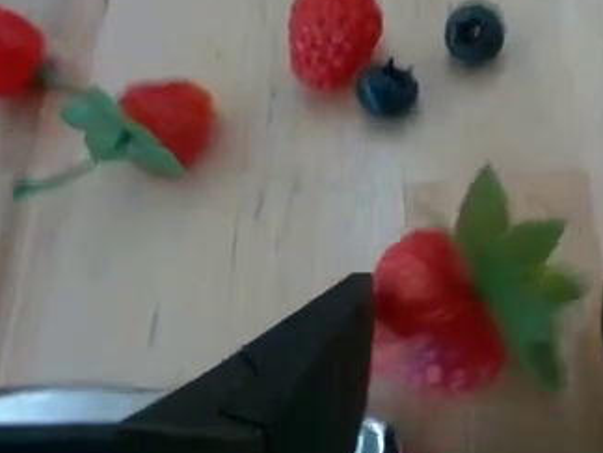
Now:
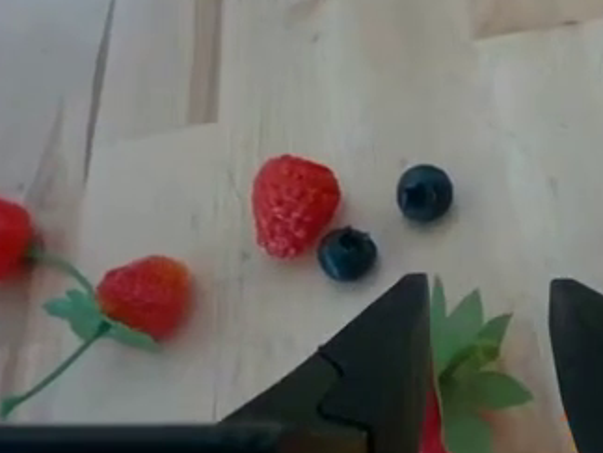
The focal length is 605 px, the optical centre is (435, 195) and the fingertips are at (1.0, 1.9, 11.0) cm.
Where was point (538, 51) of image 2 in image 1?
out of view
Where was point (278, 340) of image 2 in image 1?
[307, 175]
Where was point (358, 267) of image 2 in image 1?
[398, 105]
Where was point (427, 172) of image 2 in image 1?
[479, 11]
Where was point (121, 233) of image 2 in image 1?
[141, 65]
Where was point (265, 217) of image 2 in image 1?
[302, 41]
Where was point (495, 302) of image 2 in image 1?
[545, 157]
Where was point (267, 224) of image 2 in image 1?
[303, 49]
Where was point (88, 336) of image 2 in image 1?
[104, 151]
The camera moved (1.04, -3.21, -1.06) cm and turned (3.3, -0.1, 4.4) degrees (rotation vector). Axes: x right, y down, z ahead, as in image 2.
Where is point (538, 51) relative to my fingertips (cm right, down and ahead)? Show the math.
In image 1: out of view, so can't triangulate
Depth by eye ≈ 19.0 cm
Right of the camera = (x - centre x) · depth / focal length = (538 - 435) · 19.0 / 605 = 3.2 cm
Down from the camera = (y - centre y) · depth / focal length = (51 - 195) · 19.0 / 605 = -4.5 cm
Offset = (right, down, depth) - fingertips = (3.2, -4.5, 19.0) - (1.0, 1.9, 11.0) = (2.2, -6.4, 8.0) cm
If I closed now, would that point be between the fingertips? no
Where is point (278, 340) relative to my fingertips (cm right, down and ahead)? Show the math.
In image 1: (307, 175)
Lens distortion: small
Corrected for the turn = (307, 175) rotated by (-3.3, 0.1, -4.4) degrees = (308, 220)
Parallax in y = 220 - 340 = -120 px
Pixels from centre = 220 - 195 = 25 px
Depth = (focal length · move down - pixels from centre · move ahead) / parallax = (605 · (-3.21) - 25 · (-1.06)) / (-120) = (-1942.05 - (-26.5)) / (-120) = -1915.55 / (-120) = 16.0 cm
Right of the camera = (x - centre x) · depth / focal length = (278 - 435) · 16.0 / 605 = -4.2 cm
Down from the camera = (y - centre y) · depth / focal length = (340 - 195) · 16.0 / 605 = 3.8 cm
Offset = (right, down, depth) - fingertips = (-4.2, 3.8, 16.0) - (1.0, 1.9, 11.0) = (-5.2, 1.9, 5.0) cm
If I closed now, would that point be between the fingertips? no
